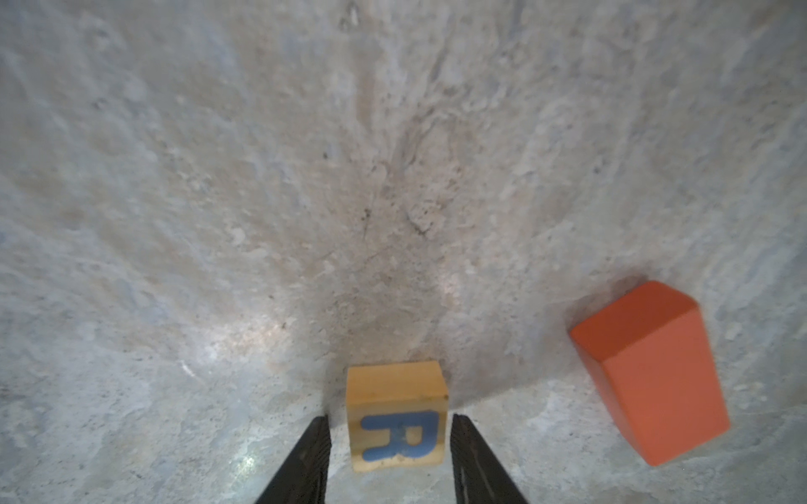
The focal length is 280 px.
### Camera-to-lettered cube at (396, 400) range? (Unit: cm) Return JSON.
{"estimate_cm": 8.2}

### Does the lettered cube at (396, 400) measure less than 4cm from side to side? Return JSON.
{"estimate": true}

